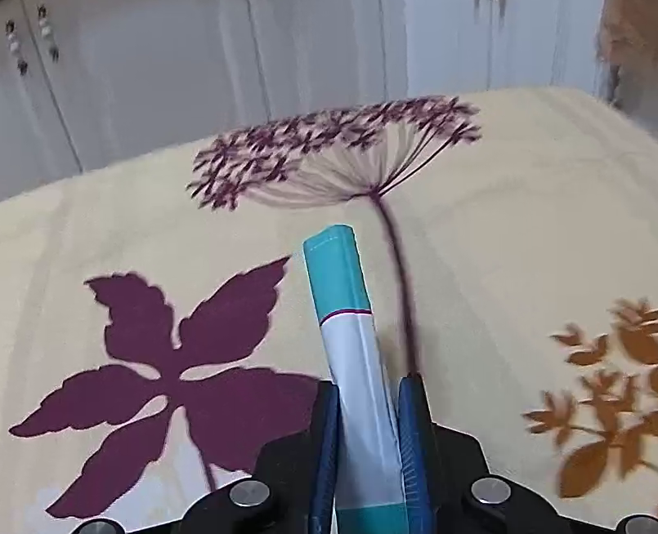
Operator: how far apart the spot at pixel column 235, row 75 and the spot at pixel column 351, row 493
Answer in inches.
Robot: 40.5 inches.
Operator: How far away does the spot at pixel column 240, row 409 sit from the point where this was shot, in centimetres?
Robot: 16.0 centimetres.
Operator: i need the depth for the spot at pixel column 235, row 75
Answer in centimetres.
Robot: 100.2 centimetres.
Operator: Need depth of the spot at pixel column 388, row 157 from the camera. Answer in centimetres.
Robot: 25.7 centimetres.
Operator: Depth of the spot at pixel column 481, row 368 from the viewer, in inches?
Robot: 6.3 inches.
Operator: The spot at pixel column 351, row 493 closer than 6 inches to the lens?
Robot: Yes.
